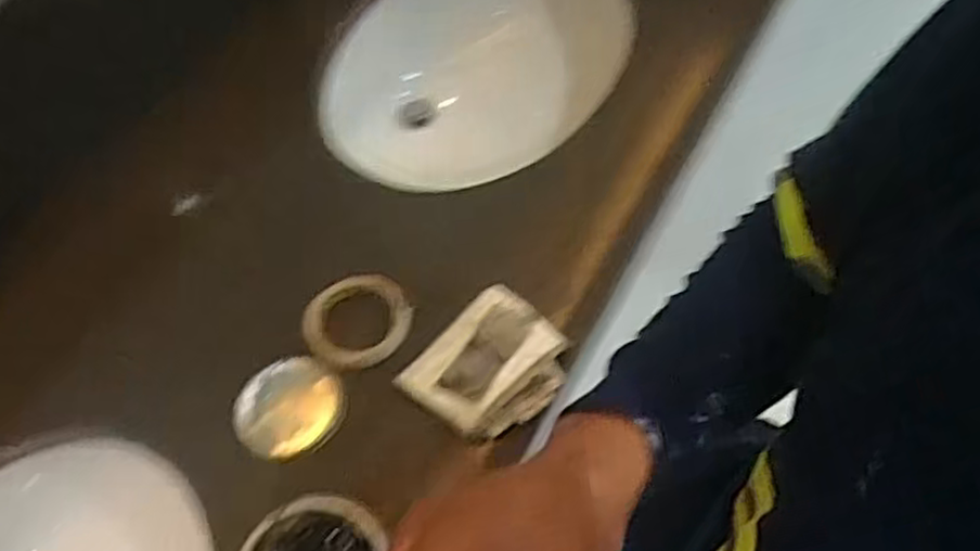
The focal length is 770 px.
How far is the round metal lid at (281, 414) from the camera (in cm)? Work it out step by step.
Edge pixels: (231, 410), (344, 409)
Physical span ≈ 10.4 cm
Span in pixels = sqrt((344 - 231)^2 + (410 - 409)^2) = 113 px
Depth = focal length * physical span / span in pixels = 770 * 10.4 / 113 = 70.9 cm
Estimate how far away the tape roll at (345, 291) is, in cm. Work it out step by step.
Edge pixels: (301, 321), (412, 321)
Physical span ≈ 10.6 cm
Span in pixels = 412 - 301 = 111 px
Depth = focal length * physical span / span in pixels = 770 * 10.6 / 111 = 73.5 cm
